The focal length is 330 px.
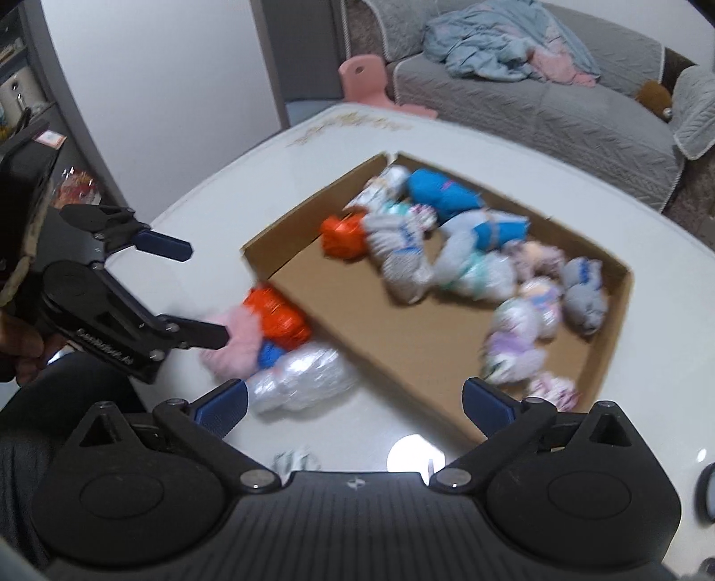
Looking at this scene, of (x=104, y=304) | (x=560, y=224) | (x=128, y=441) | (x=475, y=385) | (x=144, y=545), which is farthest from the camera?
(x=560, y=224)

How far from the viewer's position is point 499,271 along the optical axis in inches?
10.72

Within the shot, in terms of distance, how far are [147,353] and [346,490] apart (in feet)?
0.59

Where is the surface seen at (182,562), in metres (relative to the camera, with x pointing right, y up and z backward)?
(-0.028, -0.039, -0.035)

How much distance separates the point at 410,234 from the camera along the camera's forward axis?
0.31 meters

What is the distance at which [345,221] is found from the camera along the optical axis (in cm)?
33.2

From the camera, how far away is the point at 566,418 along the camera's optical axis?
79 millimetres

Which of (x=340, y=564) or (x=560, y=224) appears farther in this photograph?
(x=560, y=224)

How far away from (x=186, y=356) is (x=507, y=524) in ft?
1.05

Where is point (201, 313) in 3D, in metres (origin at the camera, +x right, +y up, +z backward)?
(-0.171, 0.001, -0.323)

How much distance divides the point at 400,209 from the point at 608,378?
0.27m

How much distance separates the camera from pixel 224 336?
0.23 meters

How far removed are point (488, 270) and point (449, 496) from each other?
0.25 m

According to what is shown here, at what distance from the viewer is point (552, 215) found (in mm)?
356

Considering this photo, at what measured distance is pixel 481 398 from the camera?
4.27 inches

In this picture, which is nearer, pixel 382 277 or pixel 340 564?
pixel 340 564

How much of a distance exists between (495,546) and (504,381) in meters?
0.21

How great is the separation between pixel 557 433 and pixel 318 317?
0.20 metres

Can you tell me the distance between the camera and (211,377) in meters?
0.28

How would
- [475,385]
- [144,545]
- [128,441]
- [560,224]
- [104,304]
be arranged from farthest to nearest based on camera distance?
[560,224] → [104,304] → [475,385] → [128,441] → [144,545]

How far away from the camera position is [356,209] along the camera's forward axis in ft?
1.15

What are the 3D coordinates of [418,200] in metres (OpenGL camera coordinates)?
(0.062, 0.127, -0.352)

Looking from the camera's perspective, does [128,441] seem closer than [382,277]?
Yes
